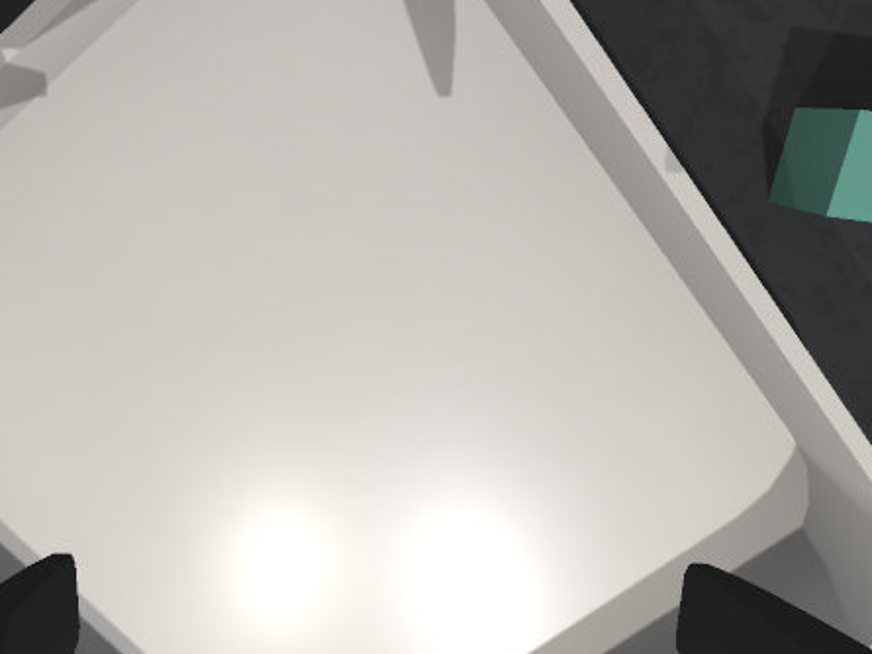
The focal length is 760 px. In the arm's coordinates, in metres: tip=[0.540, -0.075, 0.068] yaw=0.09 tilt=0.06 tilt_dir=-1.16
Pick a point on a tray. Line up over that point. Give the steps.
Tray: at (304, 361)
Where the gripper would land: (350, 370)
Gap right in the picture ~ -0.015 m
Gap up in the picture ~ 0.003 m
Picture right, in the arm's axes = (cos(yaw), sin(yaw)) = (cos(0.09), sin(0.09)) = (0.996, 0.090)
Picture up, in the arm's axes = (-sin(yaw), cos(yaw)) = (-0.090, 0.996)
Move = gap right * picture right + gap up * picture up = -0.015 * (0.996, 0.090) + 0.003 * (-0.090, 0.996) = (-0.015, 0.002) m
New position = tip + move = (0.540, -0.075) + (-0.015, 0.002) = (0.525, -0.073) m
Length of the move = sqrt((-0.015)**2 + 0.002**2) = 0.015 m
Already lined up (within 0.02 m)? 0.015 < 0.02, so yes
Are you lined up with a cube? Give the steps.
Cube: at (863, 165)
Where the gripper would land: (350, 370)
Gap right in the picture ~ 0.137 m
Gap up in the picture ~ 0.071 m
Picture right, in the arm's axes = (cos(yaw), sin(yaw)) = (cos(0.09), sin(0.09)) = (0.996, 0.090)
Picture up, in the arm's axes = (-sin(yaw), cos(yaw)) = (-0.090, 0.996)
Move = gap right * picture right + gap up * picture up = 0.137 * (0.996, 0.090) + 0.071 * (-0.090, 0.996) = (0.130, 0.083) m
New position = tip + move = (0.540, -0.075) + (0.130, 0.083) = (0.670, 0.008) m
Length of the move = sqrt(0.130**2 + 0.083**2) = 0.154 m
Lined up (within 0.02 m)? 0.154 >= 0.02, so no
